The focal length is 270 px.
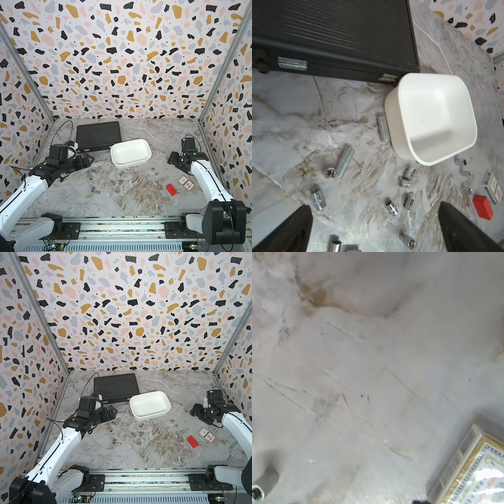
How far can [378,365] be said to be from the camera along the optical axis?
0.197 meters

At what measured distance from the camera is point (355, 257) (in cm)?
18.7

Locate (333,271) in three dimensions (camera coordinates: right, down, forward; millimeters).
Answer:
(-32, -71, 190)

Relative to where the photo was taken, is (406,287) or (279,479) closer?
(406,287)

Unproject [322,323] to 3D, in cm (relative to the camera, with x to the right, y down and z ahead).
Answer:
(-4.1, -3.7, 19.6)

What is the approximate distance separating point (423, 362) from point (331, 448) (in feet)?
0.294

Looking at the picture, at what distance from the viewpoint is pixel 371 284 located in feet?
0.620

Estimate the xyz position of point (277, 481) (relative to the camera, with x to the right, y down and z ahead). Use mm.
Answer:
(-82, 77, 213)

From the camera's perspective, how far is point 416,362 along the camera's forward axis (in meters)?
0.194

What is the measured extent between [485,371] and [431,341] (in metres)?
0.036

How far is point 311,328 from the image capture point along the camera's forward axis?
0.645 ft

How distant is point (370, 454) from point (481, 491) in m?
0.070

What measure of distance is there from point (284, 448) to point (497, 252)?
0.633 ft

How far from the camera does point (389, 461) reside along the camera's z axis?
205mm

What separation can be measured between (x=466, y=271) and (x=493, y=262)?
0.015 meters

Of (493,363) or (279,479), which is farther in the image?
(279,479)

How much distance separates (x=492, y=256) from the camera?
0.182 metres

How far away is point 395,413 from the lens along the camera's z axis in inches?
7.87

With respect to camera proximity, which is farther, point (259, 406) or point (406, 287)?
point (259, 406)

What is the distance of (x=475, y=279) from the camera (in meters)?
0.184
